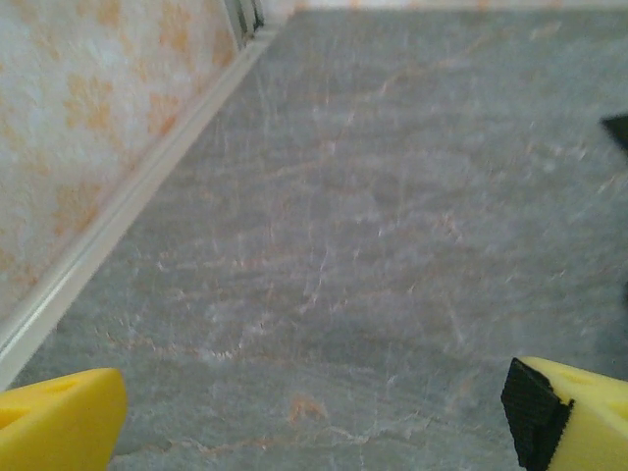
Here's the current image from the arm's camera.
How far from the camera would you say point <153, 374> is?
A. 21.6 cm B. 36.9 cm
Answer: A
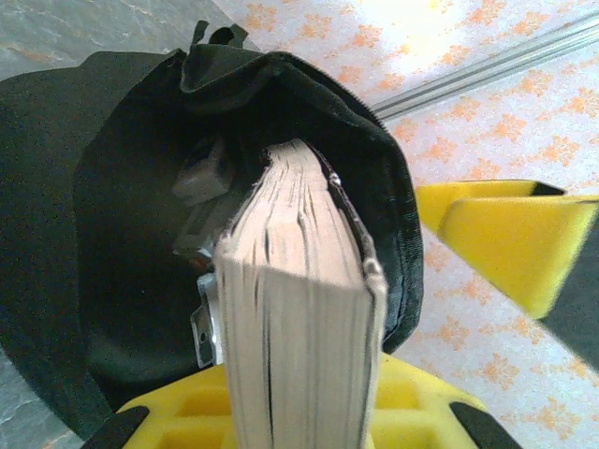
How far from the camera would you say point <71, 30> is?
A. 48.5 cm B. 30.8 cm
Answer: B
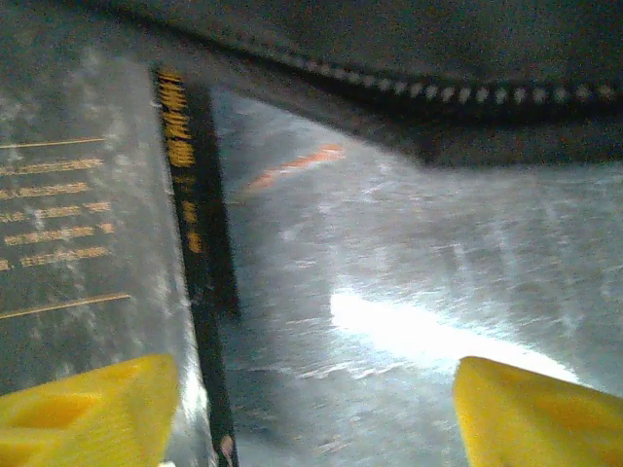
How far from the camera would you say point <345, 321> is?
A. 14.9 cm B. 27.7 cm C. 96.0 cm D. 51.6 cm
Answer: A
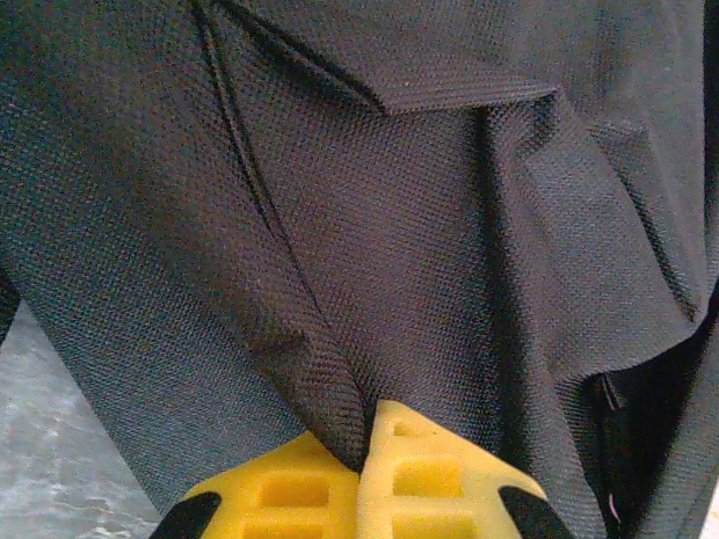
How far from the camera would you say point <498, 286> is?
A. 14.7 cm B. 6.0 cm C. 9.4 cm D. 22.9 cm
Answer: A
